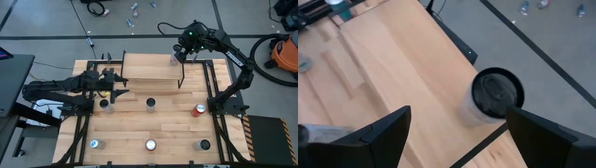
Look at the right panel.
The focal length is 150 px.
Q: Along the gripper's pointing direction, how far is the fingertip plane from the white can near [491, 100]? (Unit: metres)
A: Around 0.040 metres
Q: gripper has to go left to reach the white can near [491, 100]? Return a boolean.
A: False
